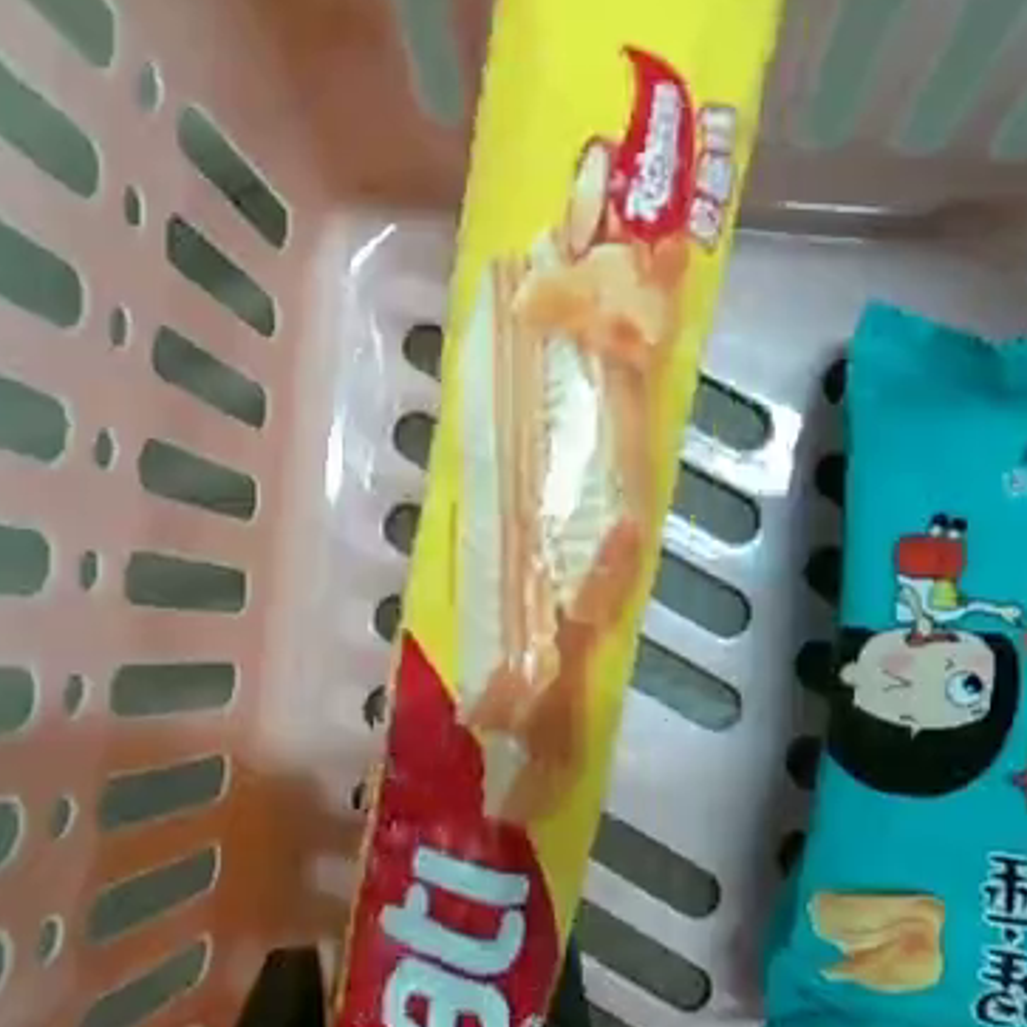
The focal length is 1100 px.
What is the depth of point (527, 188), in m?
0.10
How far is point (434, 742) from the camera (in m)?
0.10
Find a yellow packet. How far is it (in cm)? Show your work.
Location: (555, 490)
Endpoints: (408, 583), (639, 622)
Size in the image = √((639 - 408)² + (622 - 583)²) = 234 px
Actual size ≈ 2.2 cm
Depth = focal length · actual size / size in the image = 1100 · 2.2 / 234 = 10.3 cm
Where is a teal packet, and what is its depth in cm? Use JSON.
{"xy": [985, 720], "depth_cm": 17.6}
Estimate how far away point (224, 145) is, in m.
0.17
